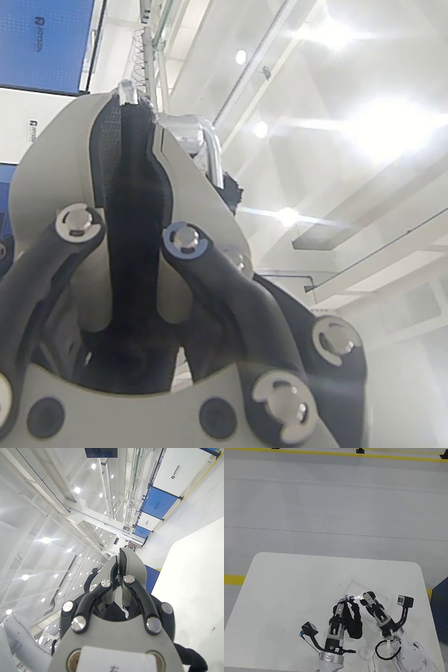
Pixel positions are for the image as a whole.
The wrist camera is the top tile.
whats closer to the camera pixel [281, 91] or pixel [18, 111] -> pixel [18, 111]
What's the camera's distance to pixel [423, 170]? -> 487 cm
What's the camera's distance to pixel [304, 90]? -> 524 cm
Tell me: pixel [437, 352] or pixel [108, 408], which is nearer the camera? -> pixel [108, 408]
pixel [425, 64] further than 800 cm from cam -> no
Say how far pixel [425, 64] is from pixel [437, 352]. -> 316 cm
